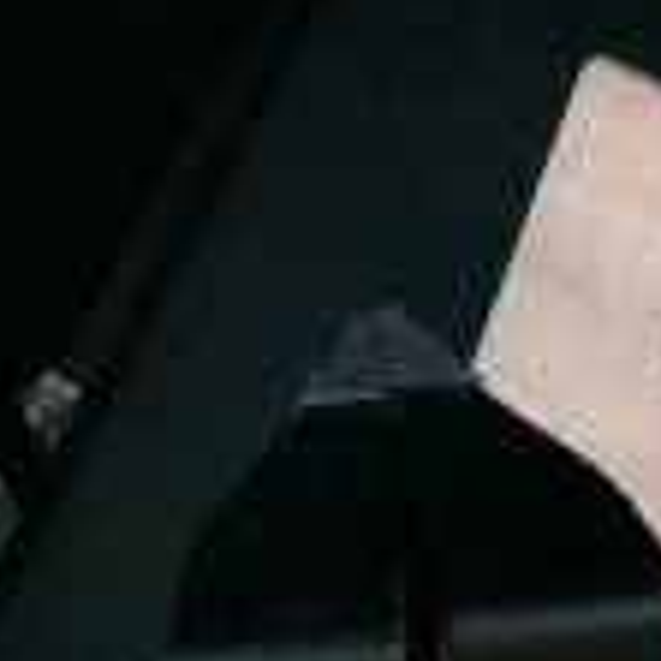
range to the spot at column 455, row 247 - 19.6 in.
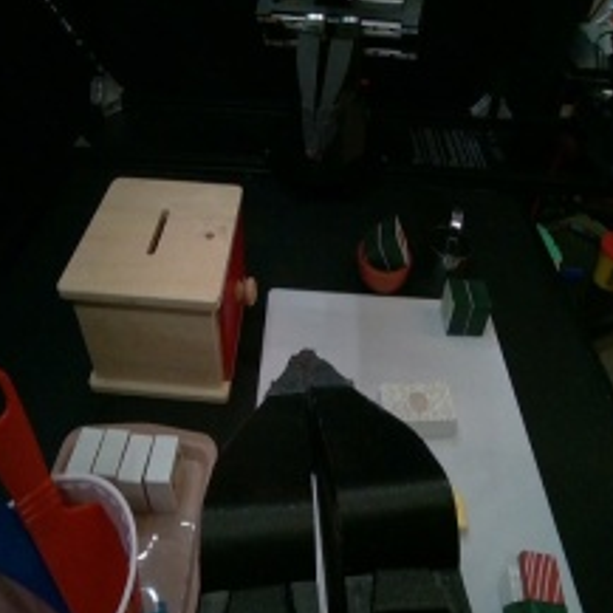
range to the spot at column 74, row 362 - 18.3 in.
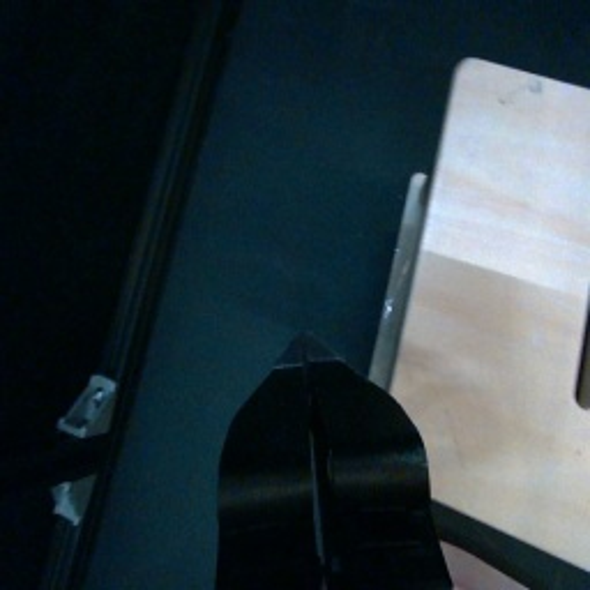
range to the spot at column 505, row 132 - 7.0 in.
